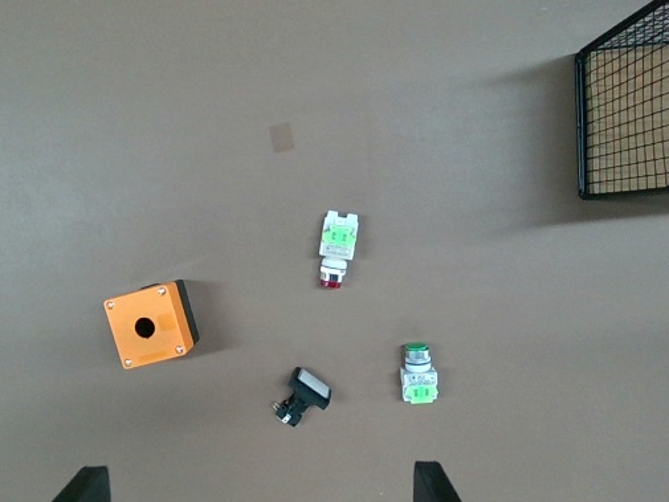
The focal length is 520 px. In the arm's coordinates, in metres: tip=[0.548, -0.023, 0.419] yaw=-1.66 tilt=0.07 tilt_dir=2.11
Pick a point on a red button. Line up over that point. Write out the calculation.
Red button: at (338, 245)
Going straight down, the gripper lands at: (309, 288)
Offset right in the image: about 0.033 m
Offset up in the image: about 0.050 m
Image right, in the arm's axes = (cos(yaw), sin(yaw)) = (cos(-1.66), sin(-1.66)) = (-0.089, -0.996)
Image up, in the arm's axes = (-sin(yaw), cos(yaw)) = (0.996, -0.089)
Move = offset right * image right + offset up * image up = 0.033 * (-0.089, -0.996) + 0.050 * (0.996, -0.089) = (0.047, -0.037) m
Goal = tip + move = (0.548, -0.023) + (0.047, -0.037) = (0.595, -0.060) m
Length of the move = sqrt(0.047^2 + (-0.037)^2) = 0.060 m
Already lined up (within 0.02 m)? 0.060 >= 0.02, so no
